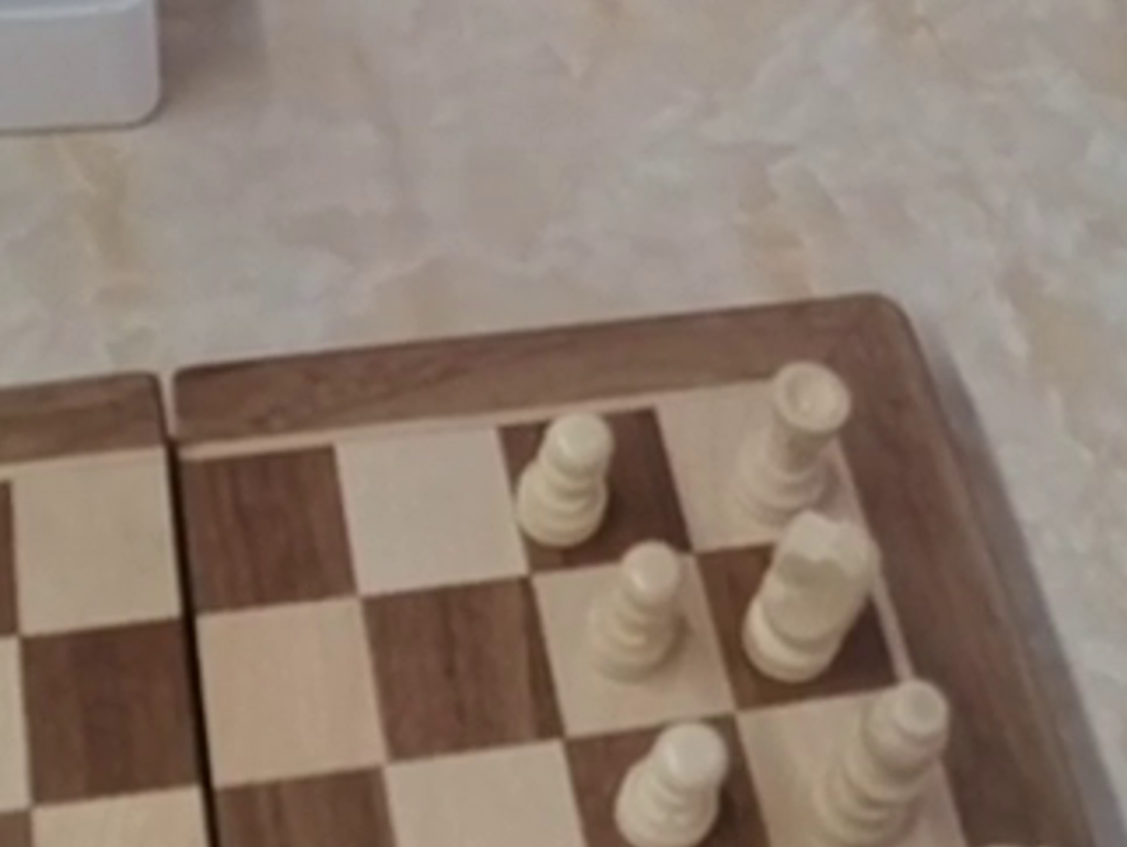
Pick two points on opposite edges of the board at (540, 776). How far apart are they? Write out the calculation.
Physical size: about 14.4 cm
Edge pixels: (214, 811), (1056, 722)
Size in the image = sqrt((1056 - 214)^2 + (811 - 722)^2) = 847 px
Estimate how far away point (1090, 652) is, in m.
0.333
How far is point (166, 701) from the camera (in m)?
0.289
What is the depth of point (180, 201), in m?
0.382
